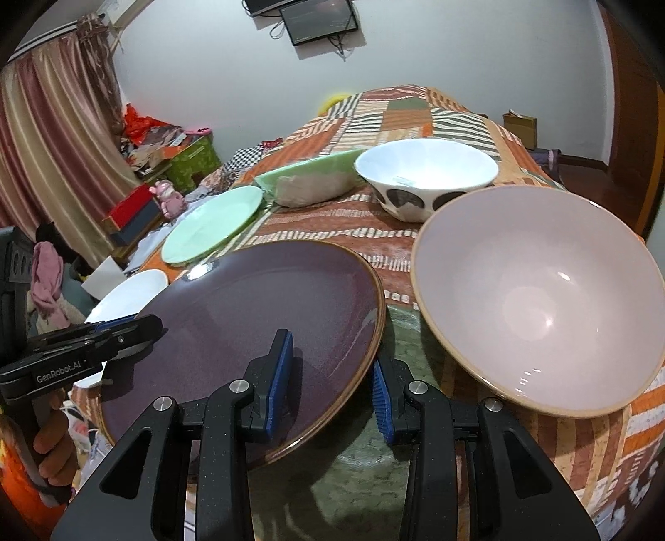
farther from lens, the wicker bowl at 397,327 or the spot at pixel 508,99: Not in view
camera-to-spot at pixel 253,141 distance: 163.4cm
pink bowl (x, y): 536,304
farthest of the spot at pixel 233,316 and the spot at pixel 407,70: The spot at pixel 407,70
